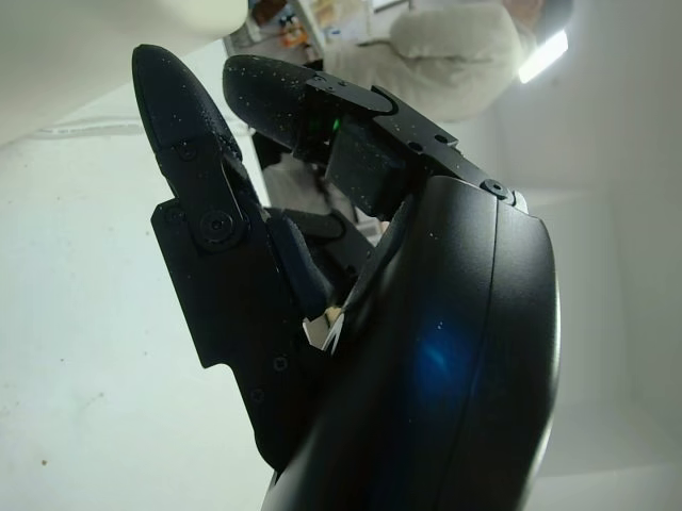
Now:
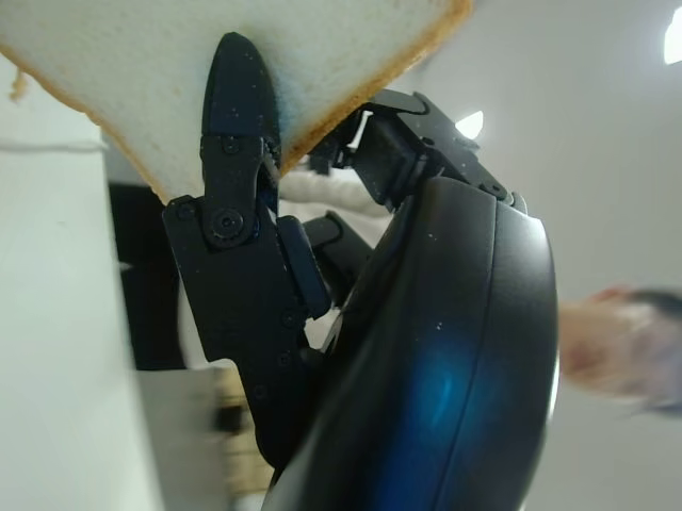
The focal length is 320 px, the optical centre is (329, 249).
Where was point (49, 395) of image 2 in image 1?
hidden
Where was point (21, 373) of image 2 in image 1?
hidden
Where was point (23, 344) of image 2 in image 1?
hidden
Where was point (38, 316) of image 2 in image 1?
hidden
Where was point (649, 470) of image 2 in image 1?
out of view
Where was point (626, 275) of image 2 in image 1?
out of view
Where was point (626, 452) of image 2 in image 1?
out of view
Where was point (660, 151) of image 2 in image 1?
out of view
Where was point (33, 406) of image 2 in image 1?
hidden
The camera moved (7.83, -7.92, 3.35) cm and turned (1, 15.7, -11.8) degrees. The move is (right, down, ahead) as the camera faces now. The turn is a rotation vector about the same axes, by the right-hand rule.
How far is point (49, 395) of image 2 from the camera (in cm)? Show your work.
Same point in image 1: hidden, so can't triangulate
Depth by eye ≈ 28.3 cm
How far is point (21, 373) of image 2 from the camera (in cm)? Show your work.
Same point in image 1: hidden, so can't triangulate
Depth by eye ≈ 25.7 cm
